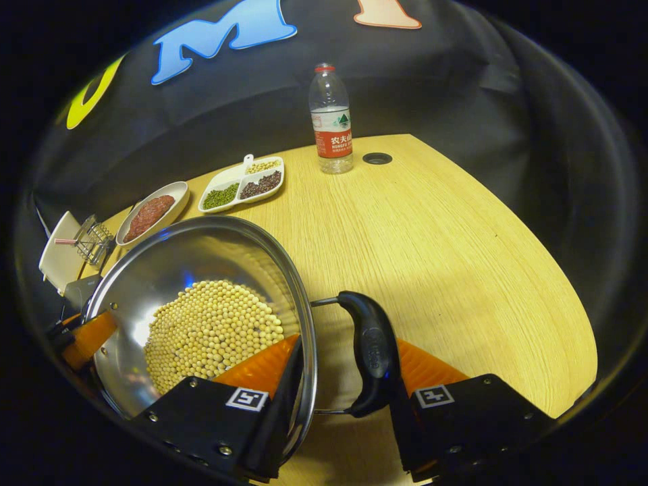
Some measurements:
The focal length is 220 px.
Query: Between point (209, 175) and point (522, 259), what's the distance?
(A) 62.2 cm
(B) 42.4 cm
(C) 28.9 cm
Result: (A) 62.2 cm
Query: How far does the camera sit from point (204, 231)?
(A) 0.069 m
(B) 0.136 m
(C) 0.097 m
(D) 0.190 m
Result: (D) 0.190 m
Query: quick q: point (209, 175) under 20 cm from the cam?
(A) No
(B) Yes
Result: (A) No
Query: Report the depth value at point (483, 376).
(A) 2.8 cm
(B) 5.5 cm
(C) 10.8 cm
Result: (B) 5.5 cm
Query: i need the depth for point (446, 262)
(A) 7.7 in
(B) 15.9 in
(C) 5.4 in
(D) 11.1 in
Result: (A) 7.7 in
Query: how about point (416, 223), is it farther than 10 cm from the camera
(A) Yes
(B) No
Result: (A) Yes
